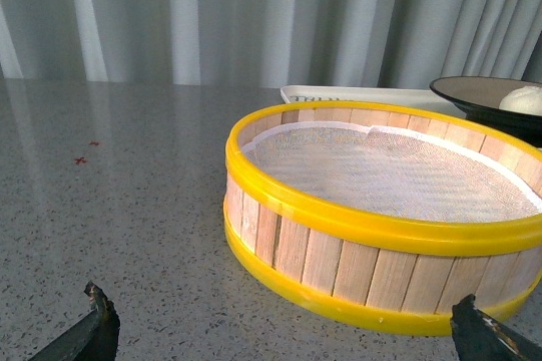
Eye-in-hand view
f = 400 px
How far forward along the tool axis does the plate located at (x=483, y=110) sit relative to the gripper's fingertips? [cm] 32 cm
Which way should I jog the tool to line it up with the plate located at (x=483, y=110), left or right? right
